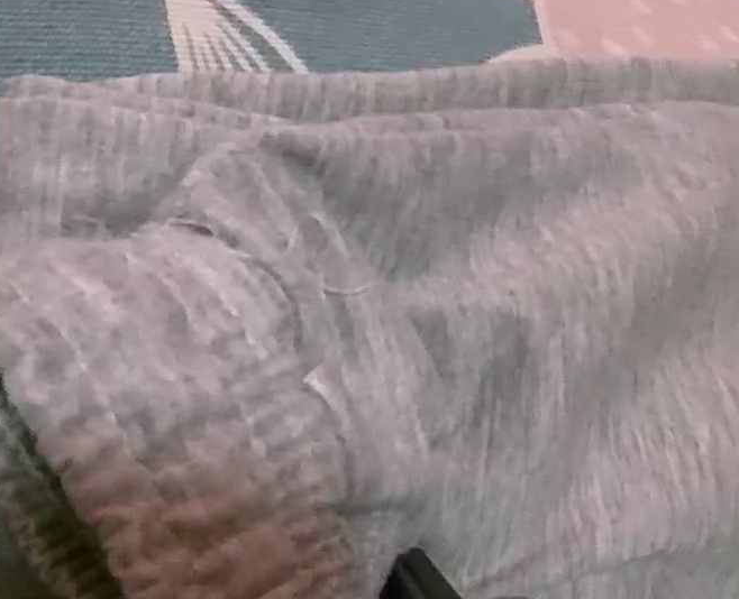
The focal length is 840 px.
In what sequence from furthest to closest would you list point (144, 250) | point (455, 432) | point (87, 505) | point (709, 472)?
1. point (709, 472)
2. point (455, 432)
3. point (144, 250)
4. point (87, 505)

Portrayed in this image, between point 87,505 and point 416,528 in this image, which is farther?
point 416,528

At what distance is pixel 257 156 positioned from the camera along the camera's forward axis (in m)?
0.133

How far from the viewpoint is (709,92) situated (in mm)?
210

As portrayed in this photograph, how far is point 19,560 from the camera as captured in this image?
13.8 centimetres

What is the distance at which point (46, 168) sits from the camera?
13.3cm

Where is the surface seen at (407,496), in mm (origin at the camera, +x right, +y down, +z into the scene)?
(6, 31, 130)

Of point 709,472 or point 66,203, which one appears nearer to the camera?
point 66,203

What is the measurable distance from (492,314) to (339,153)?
3.8cm

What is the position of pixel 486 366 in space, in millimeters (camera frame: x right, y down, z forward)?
(21, 11, 145)

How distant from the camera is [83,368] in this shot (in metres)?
0.104

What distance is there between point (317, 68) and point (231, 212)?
60 millimetres

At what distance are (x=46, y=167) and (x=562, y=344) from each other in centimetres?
9.7

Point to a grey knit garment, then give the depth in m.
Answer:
(563, 309), 0.154 m

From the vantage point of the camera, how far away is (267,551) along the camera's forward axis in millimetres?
109

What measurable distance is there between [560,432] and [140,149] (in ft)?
0.298

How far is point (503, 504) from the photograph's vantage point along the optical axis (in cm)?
14.6

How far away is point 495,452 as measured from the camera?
0.477 feet
